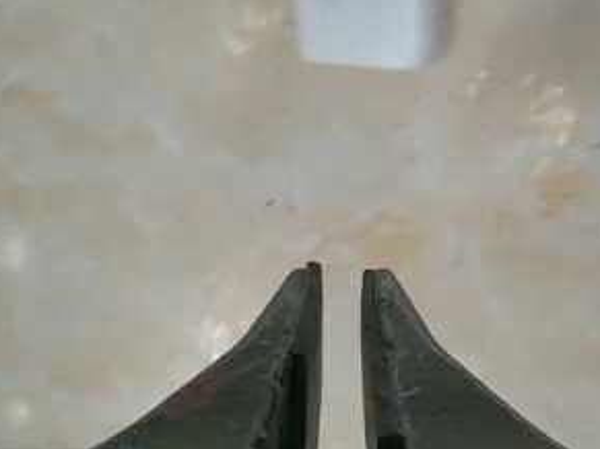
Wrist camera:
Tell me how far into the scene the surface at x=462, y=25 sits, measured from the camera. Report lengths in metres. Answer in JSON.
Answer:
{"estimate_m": 0.195}
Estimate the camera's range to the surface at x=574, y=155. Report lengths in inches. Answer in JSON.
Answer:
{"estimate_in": 7.7}
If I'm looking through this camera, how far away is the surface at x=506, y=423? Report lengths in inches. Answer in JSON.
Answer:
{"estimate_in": 3.3}
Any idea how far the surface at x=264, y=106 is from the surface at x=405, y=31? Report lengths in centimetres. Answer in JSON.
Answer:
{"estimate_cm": 4.7}
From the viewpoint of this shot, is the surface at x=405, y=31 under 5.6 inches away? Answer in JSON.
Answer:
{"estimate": false}
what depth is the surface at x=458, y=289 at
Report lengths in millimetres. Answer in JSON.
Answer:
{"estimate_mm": 227}
